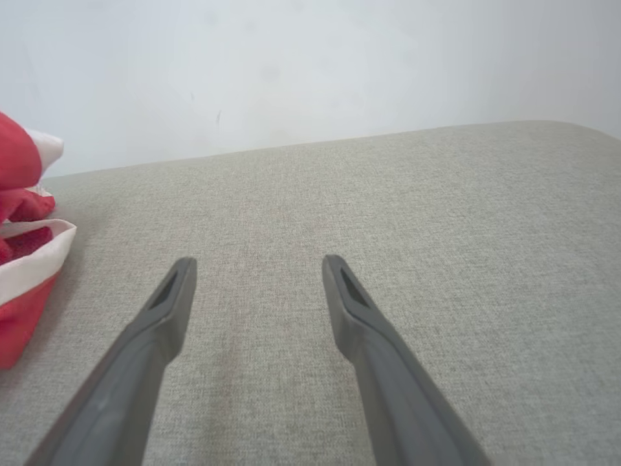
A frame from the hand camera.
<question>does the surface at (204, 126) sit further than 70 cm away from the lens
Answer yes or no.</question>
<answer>No.</answer>
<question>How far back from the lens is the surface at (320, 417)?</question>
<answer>12.7 cm.</answer>
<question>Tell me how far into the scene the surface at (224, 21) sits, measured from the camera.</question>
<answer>40.5 cm.</answer>
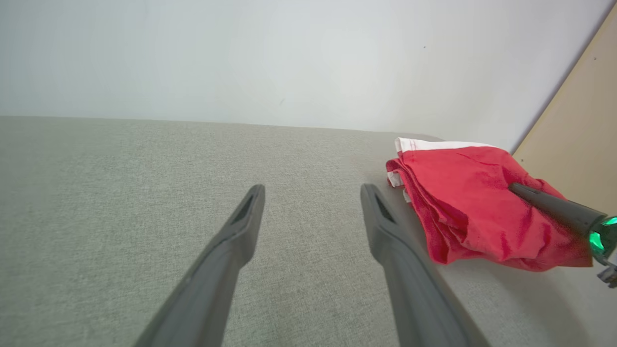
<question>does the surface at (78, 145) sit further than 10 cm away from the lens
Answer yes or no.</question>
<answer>Yes.</answer>
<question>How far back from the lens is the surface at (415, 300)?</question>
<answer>6.1 cm.</answer>
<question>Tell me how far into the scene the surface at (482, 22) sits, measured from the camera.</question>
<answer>68.8 cm.</answer>
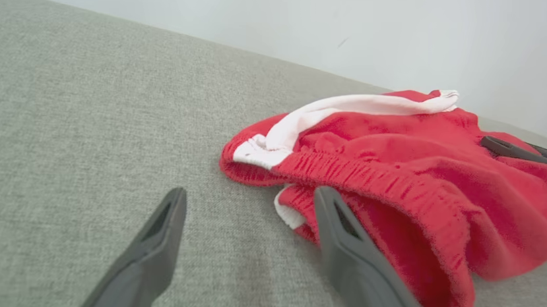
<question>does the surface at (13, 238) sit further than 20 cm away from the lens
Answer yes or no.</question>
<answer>No.</answer>
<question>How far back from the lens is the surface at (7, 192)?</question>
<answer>10.7 cm.</answer>
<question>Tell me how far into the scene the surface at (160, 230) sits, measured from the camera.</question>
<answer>8.3 cm.</answer>
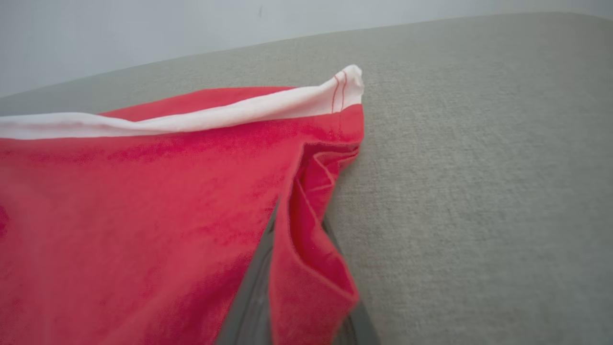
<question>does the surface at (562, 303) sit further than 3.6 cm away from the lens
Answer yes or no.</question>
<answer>Yes.</answer>
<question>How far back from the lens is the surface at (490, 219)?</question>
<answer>9.5 cm.</answer>
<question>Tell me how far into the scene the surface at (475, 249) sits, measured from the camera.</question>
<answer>8.9 cm.</answer>
